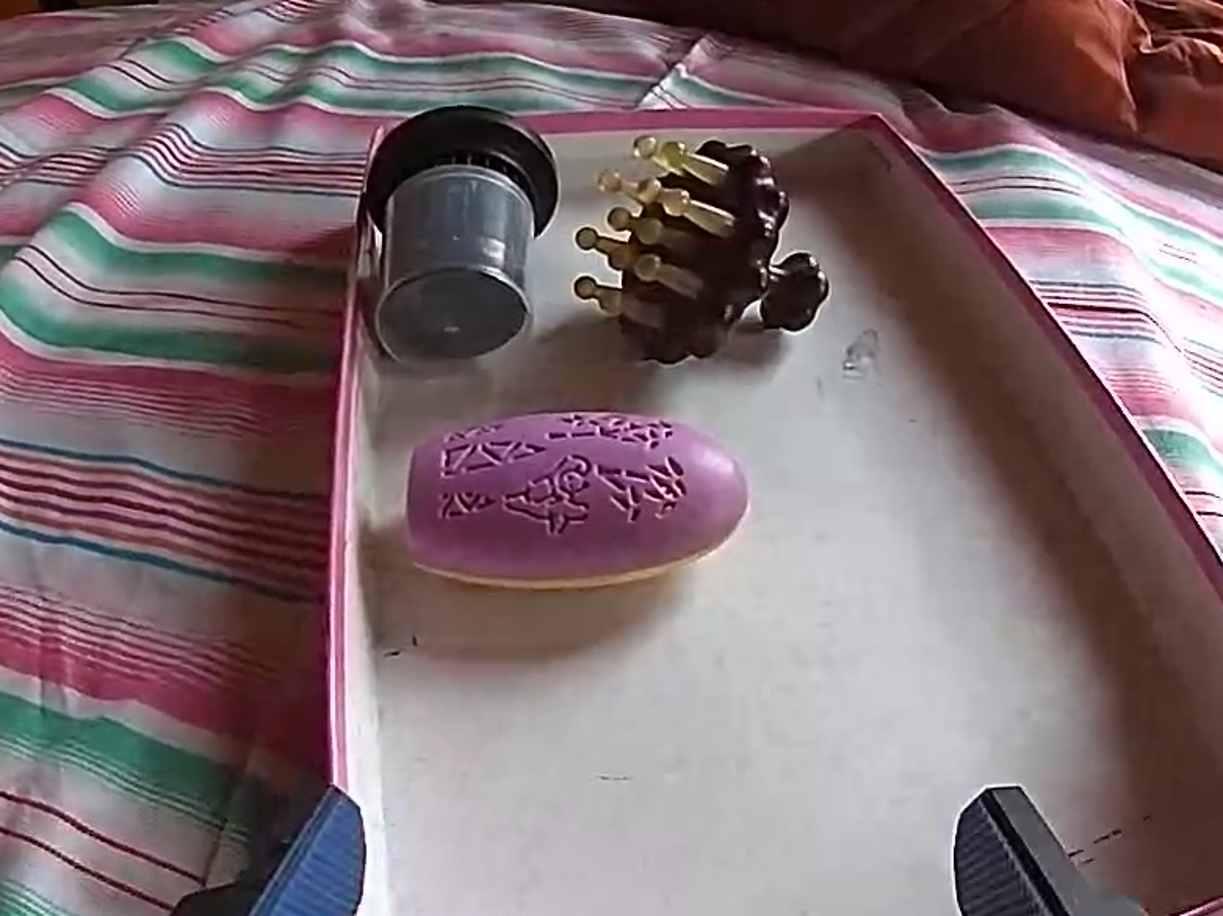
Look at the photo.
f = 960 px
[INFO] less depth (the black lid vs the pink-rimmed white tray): the pink-rimmed white tray
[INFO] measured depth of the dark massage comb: 236 millimeters
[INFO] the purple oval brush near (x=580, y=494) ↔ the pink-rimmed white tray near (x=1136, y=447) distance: 137 millimeters
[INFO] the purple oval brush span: 72 millimeters
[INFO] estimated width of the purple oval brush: 38 millimeters
